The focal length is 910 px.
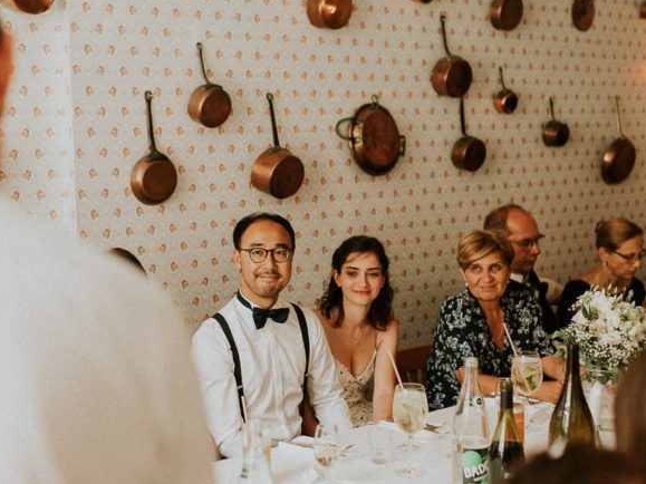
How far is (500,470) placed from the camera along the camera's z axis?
230cm

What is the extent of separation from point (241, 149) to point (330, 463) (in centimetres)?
188

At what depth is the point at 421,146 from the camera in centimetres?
451

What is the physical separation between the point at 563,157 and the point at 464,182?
85 centimetres

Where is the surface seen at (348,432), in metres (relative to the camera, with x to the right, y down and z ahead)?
(0.08, 0.57, 2.73)

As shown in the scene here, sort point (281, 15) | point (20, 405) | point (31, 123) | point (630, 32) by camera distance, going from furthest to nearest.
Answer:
1. point (630, 32)
2. point (281, 15)
3. point (31, 123)
4. point (20, 405)

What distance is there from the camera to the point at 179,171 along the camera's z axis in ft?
11.9

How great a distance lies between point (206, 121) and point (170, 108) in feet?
0.51

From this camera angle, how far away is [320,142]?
4097 millimetres

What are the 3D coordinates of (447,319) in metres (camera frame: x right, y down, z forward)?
(0.52, 0.33, 3.84)

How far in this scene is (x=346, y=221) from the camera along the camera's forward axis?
4.22 metres

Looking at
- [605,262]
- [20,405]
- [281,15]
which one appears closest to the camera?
[20,405]

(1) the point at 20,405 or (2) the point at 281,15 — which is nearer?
(1) the point at 20,405

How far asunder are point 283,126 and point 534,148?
1.74 meters

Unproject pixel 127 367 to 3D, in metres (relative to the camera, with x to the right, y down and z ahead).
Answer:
(-0.18, 0.11, 0.82)

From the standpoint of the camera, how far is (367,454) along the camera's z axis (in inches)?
99.5

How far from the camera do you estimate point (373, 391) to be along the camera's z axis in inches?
150

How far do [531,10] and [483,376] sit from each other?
2268 millimetres

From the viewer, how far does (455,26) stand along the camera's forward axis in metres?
4.61

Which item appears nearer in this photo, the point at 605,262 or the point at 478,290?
the point at 478,290

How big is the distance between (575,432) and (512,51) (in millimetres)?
2853

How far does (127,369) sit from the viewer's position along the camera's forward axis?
816 mm

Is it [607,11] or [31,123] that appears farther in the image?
[607,11]
